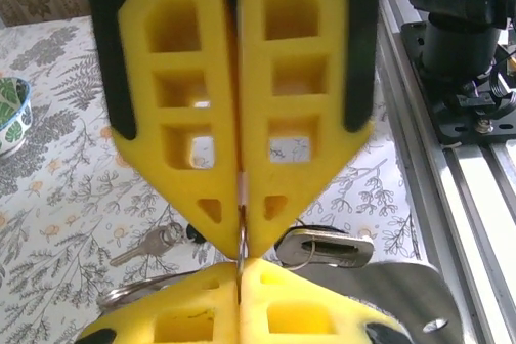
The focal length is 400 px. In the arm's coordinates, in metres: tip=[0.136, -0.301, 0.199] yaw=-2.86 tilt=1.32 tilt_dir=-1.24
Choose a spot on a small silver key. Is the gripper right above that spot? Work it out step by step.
Small silver key: at (162, 238)
Where the gripper would land: (240, 281)
Error right in the picture ≈ -0.100 m
Error up in the picture ≈ 0.148 m
Picture right, in the arm's axes = (cos(yaw), sin(yaw)) = (cos(-2.86), sin(-2.86)) = (-0.961, -0.278)
Picture up, in the arm's axes = (-sin(yaw), cos(yaw)) = (0.278, -0.961)
Move = error right · picture right + error up · picture up = -0.100 · (-0.961, -0.278) + 0.148 · (0.278, -0.961) = (0.137, -0.114) m
New position = tip + move = (0.136, -0.301) + (0.137, -0.114) = (0.273, -0.415) m
Length of the move = √(0.137² + (-0.114)²) = 0.178 m
Lined up (within 0.02 m)? 0.178 ≥ 0.02, so no
